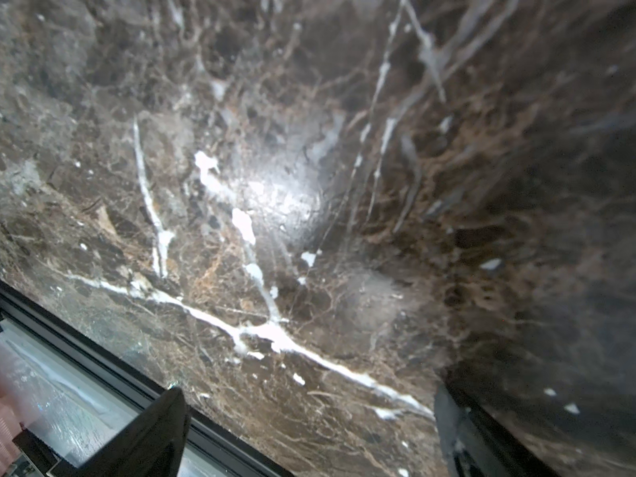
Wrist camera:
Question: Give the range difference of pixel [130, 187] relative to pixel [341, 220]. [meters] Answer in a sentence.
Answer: It's 0.030 metres deeper.

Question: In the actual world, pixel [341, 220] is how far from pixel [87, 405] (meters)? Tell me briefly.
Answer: 0.360 metres or so.

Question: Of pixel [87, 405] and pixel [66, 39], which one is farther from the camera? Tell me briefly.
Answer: Pixel [87, 405].

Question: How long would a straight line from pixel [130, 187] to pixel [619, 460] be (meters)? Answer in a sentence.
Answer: It's about 0.204 metres.

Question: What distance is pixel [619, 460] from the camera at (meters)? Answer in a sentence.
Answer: The camera is 0.087 metres from pixel [619, 460].

